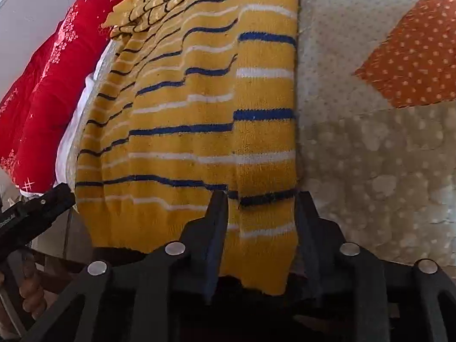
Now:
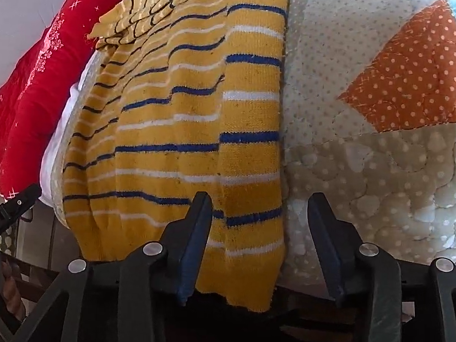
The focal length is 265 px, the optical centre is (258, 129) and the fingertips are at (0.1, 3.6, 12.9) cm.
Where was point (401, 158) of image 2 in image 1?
[418, 135]
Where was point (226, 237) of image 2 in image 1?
[240, 218]
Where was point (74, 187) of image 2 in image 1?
[88, 173]
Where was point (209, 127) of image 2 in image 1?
[223, 107]
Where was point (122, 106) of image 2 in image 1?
[137, 91]
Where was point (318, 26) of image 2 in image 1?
[332, 5]
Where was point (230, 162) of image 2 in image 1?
[244, 141]
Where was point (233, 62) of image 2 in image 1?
[246, 40]
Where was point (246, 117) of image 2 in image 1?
[260, 94]
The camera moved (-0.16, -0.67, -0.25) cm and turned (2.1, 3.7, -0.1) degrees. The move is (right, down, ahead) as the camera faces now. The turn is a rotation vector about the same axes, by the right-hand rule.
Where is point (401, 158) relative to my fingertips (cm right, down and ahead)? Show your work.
Match in image 1: (418, 135)
Lens distortion: too large to triangulate
Depth by eye: about 11.1 cm
Right of the camera: about 6.7 cm
Down from the camera: about 1.3 cm
From the fingertips = (right, down, depth) - fingertips = (6.7, 1.3, 11.1) - (0.1, 3.6, 12.9) = (6.6, -2.3, -1.8) cm
Is that point where the fingertips would close? no
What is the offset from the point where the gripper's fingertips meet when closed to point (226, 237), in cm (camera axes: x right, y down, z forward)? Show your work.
Match in image 1: (240, 218)
Lens distortion: small
Without the rotation = (240, 218) rotated by (-2.1, -3.7, 0.1) degrees = (222, 230)
Disparity in y = 230 - 237 = -7 px, too small to triangulate
Depth by eye: about 13.8 cm
Right of the camera: about -1.8 cm
Down from the camera: about 6.0 cm
From the fingertips = (right, down, depth) - fingertips = (-1.8, 6.0, 13.8) - (0.1, 3.6, 12.9) = (-1.9, 2.4, 0.9) cm
Is that point where the fingertips would close? no
